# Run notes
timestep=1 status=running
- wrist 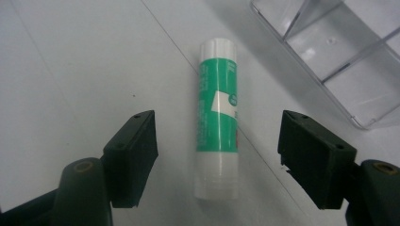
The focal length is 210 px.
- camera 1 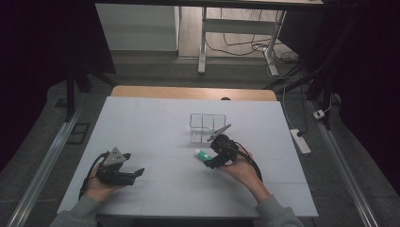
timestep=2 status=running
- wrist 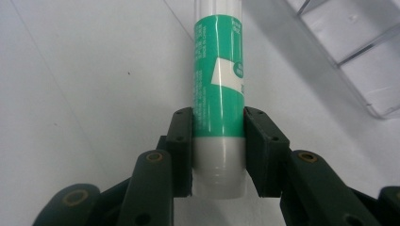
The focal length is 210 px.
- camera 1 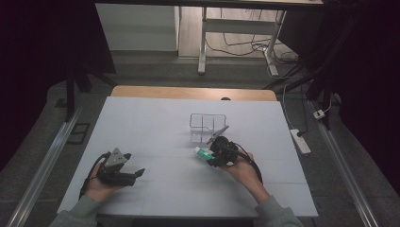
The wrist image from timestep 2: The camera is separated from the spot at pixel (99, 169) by 0.127 m.
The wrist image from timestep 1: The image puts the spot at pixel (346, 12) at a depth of 0.151 m.
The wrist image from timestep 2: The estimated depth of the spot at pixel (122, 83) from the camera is 0.135 m.
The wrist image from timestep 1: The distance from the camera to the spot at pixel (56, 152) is 0.144 m.
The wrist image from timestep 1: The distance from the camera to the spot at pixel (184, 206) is 0.132 m.
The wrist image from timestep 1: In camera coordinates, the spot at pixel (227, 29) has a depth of 0.156 m.
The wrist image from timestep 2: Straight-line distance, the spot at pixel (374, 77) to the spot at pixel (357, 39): 0.027 m.
